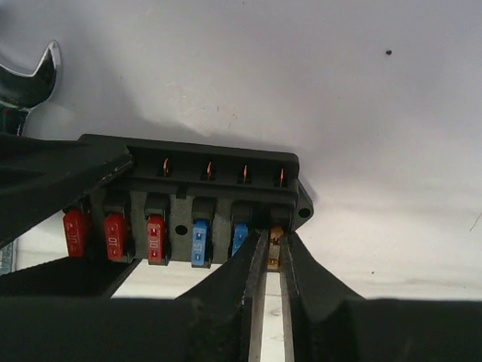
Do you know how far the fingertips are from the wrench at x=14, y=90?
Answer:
I estimate 11.3 centimeters.
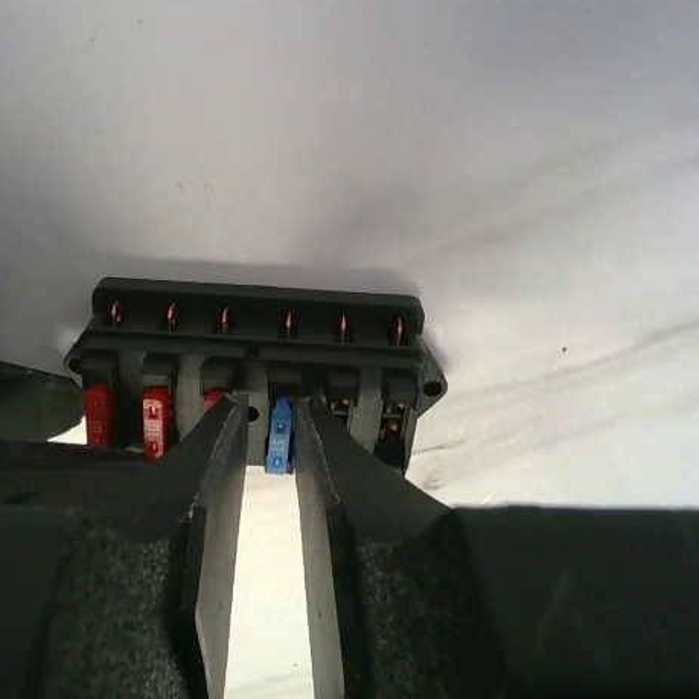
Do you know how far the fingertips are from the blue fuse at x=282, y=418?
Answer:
I estimate 1.1 centimeters.
